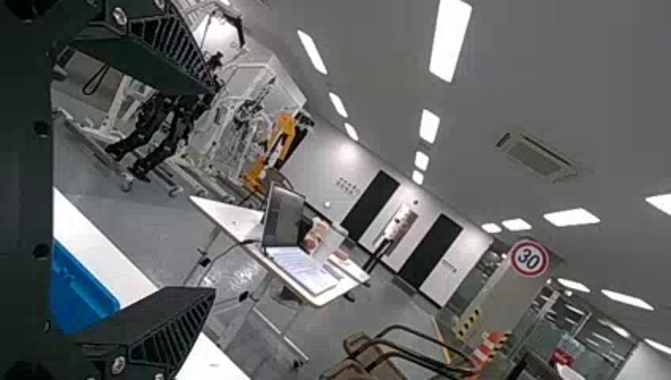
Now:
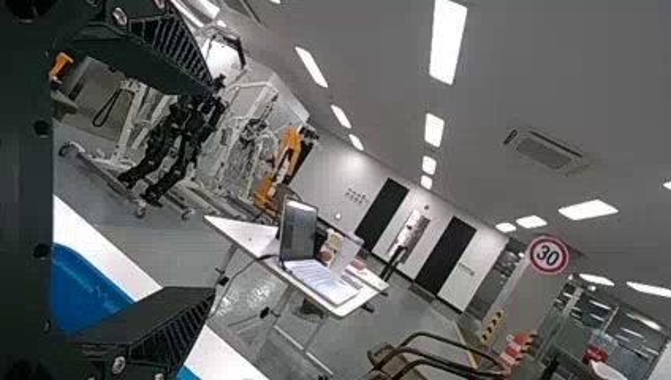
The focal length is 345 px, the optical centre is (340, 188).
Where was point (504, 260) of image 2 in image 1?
[487, 260]
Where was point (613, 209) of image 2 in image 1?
[595, 219]
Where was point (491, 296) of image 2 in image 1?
[471, 294]
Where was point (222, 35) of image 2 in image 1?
[222, 12]
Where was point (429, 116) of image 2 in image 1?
[426, 112]
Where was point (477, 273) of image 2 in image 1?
[459, 270]
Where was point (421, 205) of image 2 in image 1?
[411, 199]
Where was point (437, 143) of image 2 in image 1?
[431, 139]
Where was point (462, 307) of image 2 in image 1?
[442, 303]
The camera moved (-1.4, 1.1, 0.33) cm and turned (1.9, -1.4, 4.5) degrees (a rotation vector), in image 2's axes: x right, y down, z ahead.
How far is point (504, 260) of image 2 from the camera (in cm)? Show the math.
In image 1: (487, 260)
Lens distortion: small
Without the rotation = (487, 260) rotated by (-1.9, 1.4, -4.5) degrees = (504, 261)
Disparity in y = 261 − 260 = 1 px, too small to triangulate
Depth by eye ≈ 795.7 cm
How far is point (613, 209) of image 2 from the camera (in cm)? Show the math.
In image 1: (595, 219)
Lens distortion: small
Without the rotation = (595, 219) rotated by (-1.9, 1.4, -4.5) degrees = (611, 210)
Disparity in x = 611 − 613 = -2 px, too small to triangulate
Depth by eye ≈ 423.0 cm
